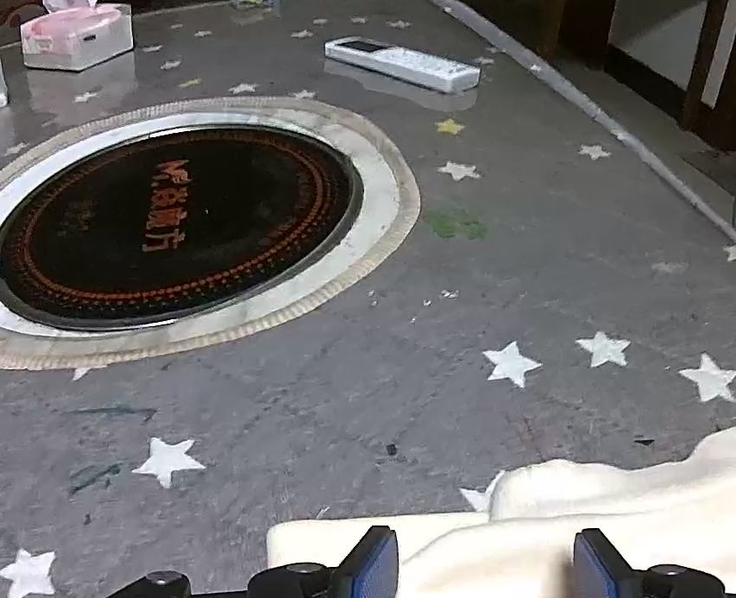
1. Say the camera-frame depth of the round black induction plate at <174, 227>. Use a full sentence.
In camera coordinates, the round black induction plate at <174, 227> has a depth of 35.9 cm.
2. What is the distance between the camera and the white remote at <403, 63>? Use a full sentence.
The picture puts the white remote at <403, 63> at a depth of 54.3 cm.
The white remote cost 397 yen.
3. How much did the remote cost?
397 yen
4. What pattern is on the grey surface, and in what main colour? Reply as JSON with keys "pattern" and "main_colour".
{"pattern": "stars", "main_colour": "white"}
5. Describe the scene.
A grey table covering with a star pattern surrounds a round black plate with orange markings. A white remote and a box of pink tissues sit toward the back, and a cream-white cloth lies at the front. The tips of a gripper show at the bottom edge.
